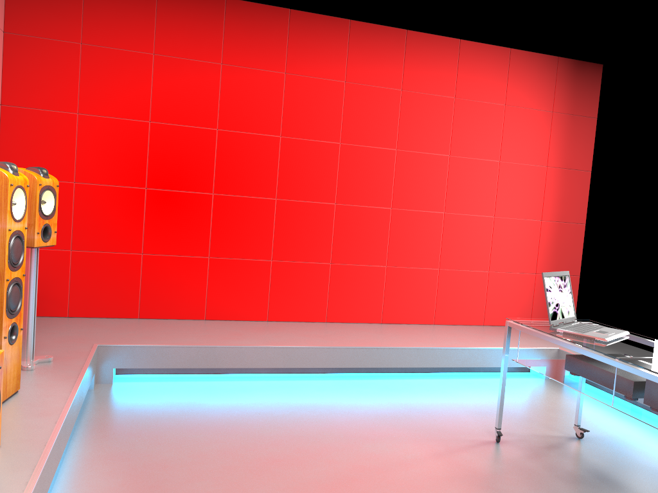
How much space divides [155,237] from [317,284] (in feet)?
4.41

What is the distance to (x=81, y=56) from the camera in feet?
13.5

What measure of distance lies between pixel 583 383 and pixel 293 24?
3352 millimetres

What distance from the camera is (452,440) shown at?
311 centimetres

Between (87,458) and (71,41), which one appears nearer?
(87,458)

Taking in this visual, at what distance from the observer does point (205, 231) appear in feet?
14.6

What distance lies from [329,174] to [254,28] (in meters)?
1.27

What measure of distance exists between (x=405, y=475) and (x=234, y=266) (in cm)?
237

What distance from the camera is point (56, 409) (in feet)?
8.11

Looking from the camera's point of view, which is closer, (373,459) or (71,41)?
(373,459)

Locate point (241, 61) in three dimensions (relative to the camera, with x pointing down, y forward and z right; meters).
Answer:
(-1.43, 4.42, -0.68)

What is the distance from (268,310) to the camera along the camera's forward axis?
465 cm

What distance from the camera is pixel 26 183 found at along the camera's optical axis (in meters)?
2.56

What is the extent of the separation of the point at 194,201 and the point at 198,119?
62 cm

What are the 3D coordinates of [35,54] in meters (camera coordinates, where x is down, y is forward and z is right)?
(-1.35, 4.02, -2.07)

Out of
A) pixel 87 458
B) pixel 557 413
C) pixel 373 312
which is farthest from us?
pixel 373 312

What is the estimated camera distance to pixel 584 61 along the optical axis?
527 cm

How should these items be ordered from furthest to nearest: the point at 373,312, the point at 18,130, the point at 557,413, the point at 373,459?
the point at 373,312, the point at 18,130, the point at 557,413, the point at 373,459

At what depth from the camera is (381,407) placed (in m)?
3.56

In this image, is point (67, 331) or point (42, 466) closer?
point (42, 466)

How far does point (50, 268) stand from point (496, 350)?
338 centimetres

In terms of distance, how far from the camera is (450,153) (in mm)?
4975

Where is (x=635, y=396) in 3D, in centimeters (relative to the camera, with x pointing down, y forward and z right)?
(65, 246, 132)
